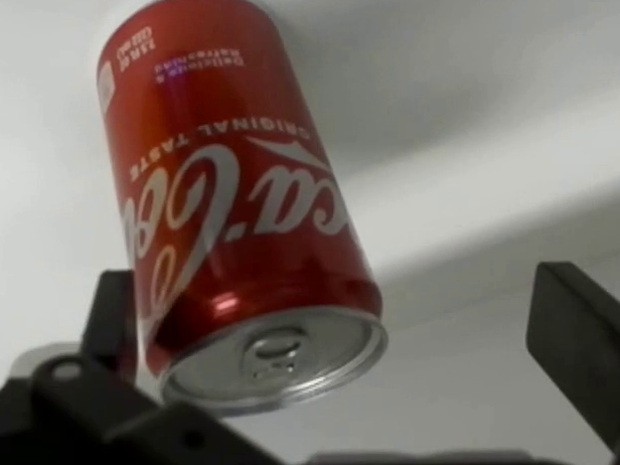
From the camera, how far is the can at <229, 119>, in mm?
Somewhere near 181 mm.
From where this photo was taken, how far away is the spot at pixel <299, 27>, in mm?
That's 226 mm.
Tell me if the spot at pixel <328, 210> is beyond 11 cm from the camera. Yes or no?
yes
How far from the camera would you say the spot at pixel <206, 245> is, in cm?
16.7 cm.
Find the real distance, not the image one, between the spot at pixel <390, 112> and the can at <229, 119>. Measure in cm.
Looks like 10.7 cm.
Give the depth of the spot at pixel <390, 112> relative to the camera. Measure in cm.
It's about 27.5 cm away.
